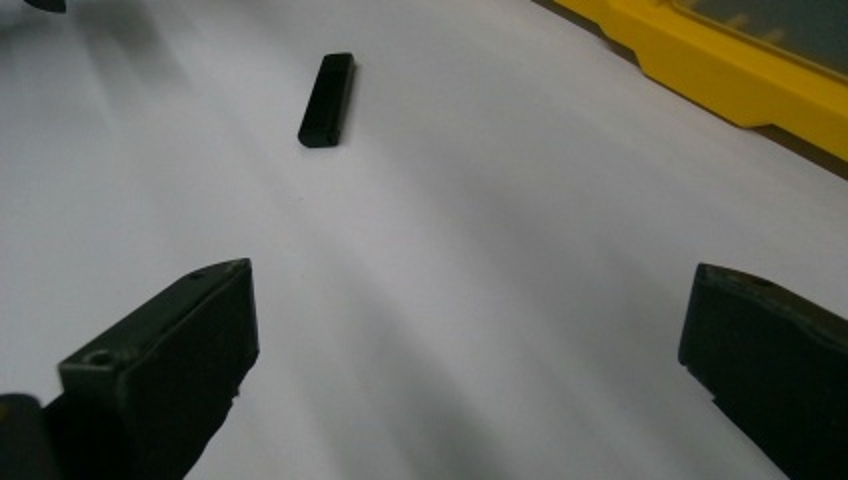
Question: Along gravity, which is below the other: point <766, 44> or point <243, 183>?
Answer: Point <243, 183>

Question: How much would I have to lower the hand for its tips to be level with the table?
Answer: ~42 mm

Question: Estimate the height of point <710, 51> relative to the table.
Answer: ~24 mm

